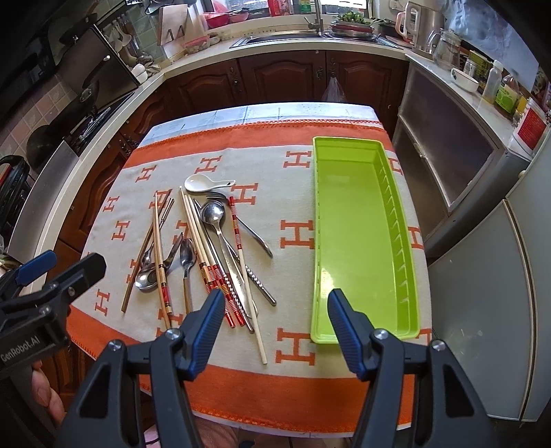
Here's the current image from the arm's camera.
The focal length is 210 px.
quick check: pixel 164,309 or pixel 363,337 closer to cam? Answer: Pixel 363,337.
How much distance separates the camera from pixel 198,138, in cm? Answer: 43.5 cm.
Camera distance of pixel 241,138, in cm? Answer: 40.6 cm.
